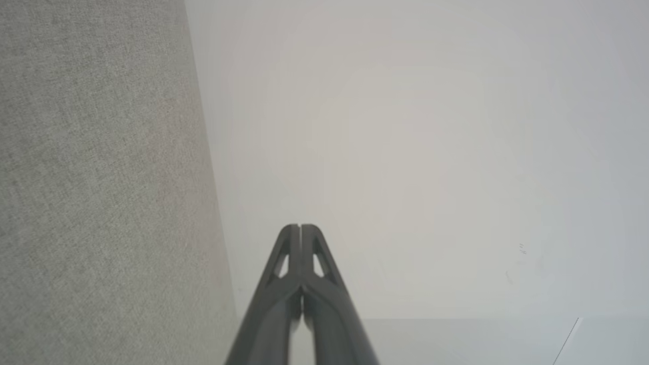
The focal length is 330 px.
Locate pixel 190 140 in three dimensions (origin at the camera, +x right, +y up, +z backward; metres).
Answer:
(-0.149, 0.047, -0.359)

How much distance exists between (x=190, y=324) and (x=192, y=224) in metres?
0.104

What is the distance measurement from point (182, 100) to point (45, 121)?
0.637ft

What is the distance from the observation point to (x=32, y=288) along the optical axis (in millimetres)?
145

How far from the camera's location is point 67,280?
6.56 inches

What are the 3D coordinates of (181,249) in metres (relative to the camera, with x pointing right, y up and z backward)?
(-0.140, -0.066, -0.309)

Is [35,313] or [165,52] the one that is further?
[165,52]

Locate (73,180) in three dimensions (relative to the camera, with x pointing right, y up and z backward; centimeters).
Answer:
(-14.2, 0.1, -17.4)

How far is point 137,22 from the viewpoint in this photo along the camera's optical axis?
257 millimetres

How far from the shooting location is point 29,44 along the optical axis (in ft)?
0.497

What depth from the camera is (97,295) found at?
18.9 cm

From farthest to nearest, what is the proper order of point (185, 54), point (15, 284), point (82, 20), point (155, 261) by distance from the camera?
point (185, 54), point (155, 261), point (82, 20), point (15, 284)

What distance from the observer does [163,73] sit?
301 mm

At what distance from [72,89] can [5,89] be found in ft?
0.140

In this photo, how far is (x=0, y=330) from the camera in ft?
0.418

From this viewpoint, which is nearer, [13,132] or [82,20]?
[13,132]

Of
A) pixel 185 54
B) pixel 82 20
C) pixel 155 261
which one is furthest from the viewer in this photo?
pixel 185 54

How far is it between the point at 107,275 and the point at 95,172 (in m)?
0.067

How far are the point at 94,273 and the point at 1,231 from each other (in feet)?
0.212

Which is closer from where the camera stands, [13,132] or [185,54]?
[13,132]

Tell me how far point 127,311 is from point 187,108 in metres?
0.226

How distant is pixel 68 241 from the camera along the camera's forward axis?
16.9 centimetres

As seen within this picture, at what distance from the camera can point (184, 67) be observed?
35.8 centimetres
